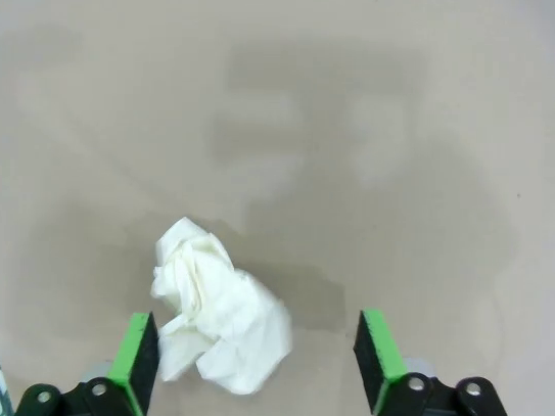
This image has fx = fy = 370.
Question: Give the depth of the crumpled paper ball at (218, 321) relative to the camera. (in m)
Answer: 0.128 m

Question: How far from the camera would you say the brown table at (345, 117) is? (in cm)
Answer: 14.2 cm

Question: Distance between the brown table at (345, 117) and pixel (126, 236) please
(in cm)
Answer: 10.7 cm

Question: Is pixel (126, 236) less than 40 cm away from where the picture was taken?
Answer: Yes

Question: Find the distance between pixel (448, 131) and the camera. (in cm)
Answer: 14.0 cm

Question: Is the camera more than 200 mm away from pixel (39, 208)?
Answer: No

